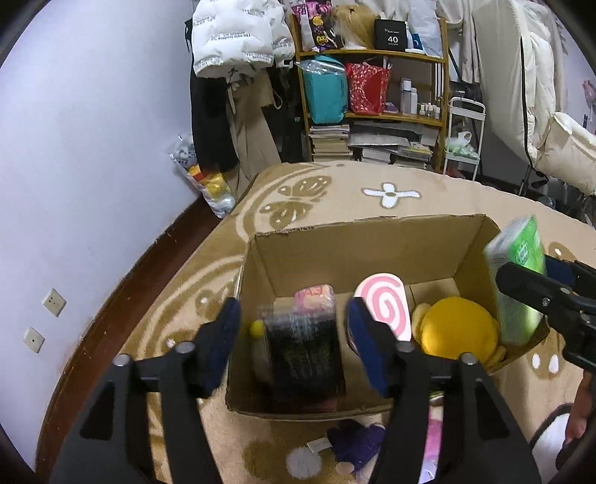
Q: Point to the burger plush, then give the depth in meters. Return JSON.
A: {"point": null, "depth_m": null}
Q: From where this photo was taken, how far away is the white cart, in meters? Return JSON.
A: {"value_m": 0.808}
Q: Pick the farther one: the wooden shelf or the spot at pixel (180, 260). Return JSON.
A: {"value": "spot at pixel (180, 260)"}
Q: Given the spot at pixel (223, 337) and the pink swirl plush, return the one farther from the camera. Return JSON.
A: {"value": "pink swirl plush"}
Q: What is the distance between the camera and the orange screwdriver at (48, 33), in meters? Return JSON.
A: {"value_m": null}
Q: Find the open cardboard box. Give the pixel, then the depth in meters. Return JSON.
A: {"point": [358, 242], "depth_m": 0.204}
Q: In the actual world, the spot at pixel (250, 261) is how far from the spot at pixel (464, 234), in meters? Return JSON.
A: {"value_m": 0.218}
